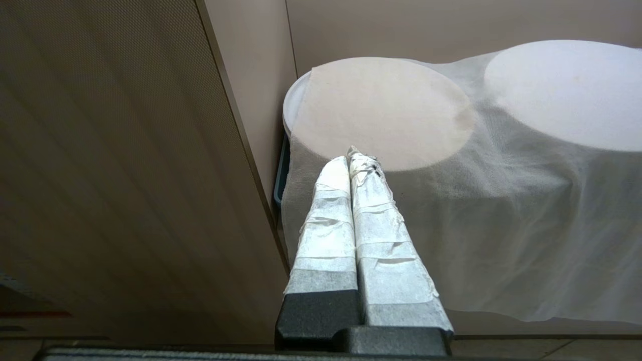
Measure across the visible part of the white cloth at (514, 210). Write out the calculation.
Real size ≈ 39.0 cm
Opposite edges: (514, 57), (514, 317)
Size in pixels = 317 - 57 = 260 px
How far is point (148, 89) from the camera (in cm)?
24.1
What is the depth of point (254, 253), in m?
0.410
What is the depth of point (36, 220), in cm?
36.8
